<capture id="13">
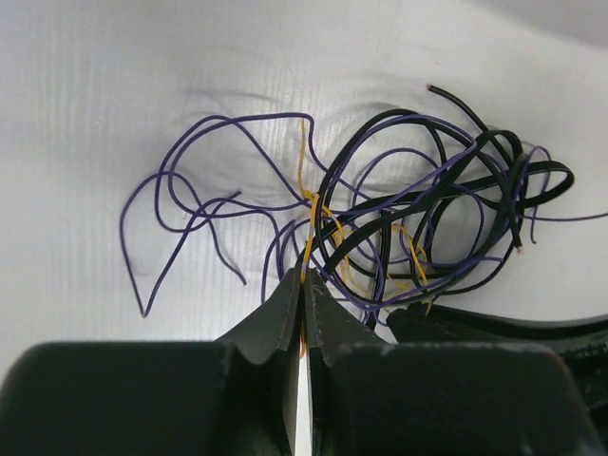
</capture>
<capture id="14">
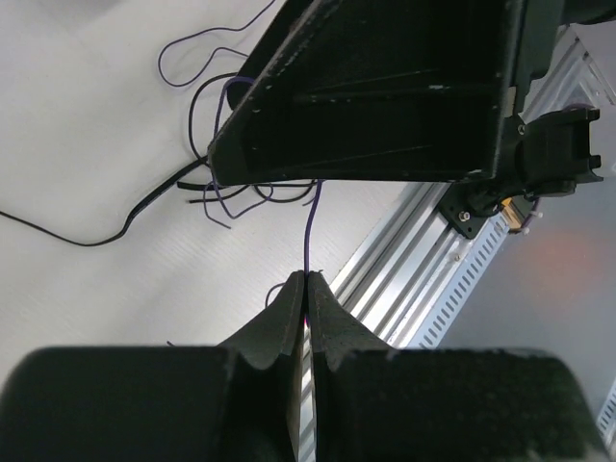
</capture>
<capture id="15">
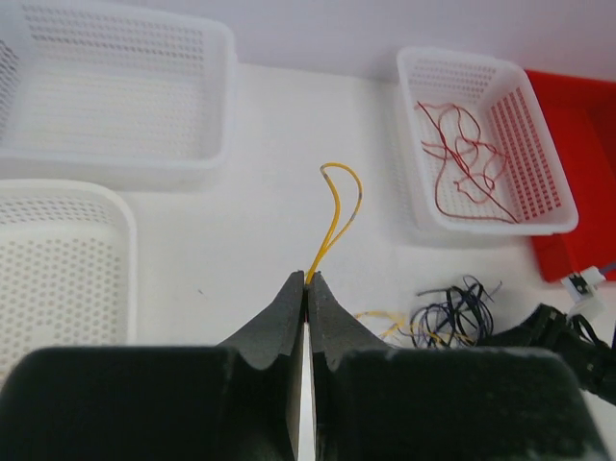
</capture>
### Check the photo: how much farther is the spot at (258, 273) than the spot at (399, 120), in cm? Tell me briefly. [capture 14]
The spot at (258, 273) sits 28.9 cm further back.

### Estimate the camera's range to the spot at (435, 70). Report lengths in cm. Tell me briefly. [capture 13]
Around 19.7 cm.

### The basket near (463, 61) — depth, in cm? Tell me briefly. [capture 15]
About 67.6 cm from the camera.

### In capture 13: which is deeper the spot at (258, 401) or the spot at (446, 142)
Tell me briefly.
The farther one is the spot at (446, 142).

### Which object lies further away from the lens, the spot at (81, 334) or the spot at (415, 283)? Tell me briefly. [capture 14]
The spot at (415, 283) is further away.

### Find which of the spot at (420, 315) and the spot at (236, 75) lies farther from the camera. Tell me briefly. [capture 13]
The spot at (420, 315) lies farther out.

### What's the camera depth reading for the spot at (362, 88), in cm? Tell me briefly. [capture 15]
Roughly 72.8 cm.

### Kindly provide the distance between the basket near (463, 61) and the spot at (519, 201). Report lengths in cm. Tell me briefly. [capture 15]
Estimated: 27.7 cm.

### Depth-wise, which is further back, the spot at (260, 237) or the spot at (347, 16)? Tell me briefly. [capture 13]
It's the spot at (260, 237).

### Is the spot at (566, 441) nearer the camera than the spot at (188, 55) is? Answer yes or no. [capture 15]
yes

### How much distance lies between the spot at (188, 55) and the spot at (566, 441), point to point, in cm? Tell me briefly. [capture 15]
Just about 69.9 cm.

